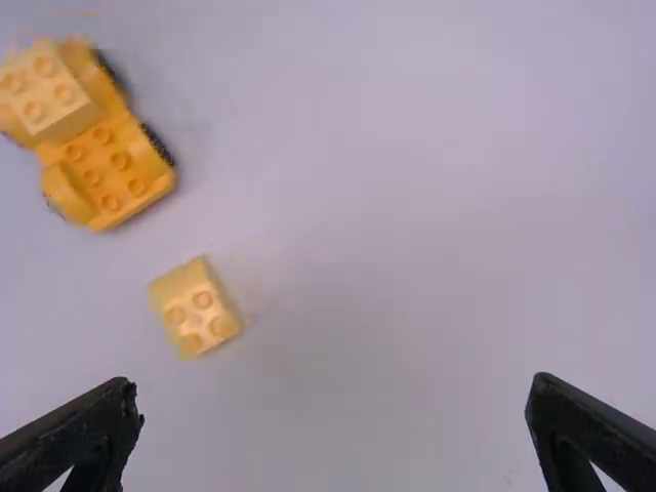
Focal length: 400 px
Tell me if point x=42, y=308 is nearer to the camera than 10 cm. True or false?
False.
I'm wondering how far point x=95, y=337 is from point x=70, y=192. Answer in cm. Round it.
8 cm.
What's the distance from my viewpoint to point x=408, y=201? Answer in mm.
238 mm.
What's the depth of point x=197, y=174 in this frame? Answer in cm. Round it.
23 cm.
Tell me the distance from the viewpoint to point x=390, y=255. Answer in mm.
235 mm.
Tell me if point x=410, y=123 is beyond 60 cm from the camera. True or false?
False.
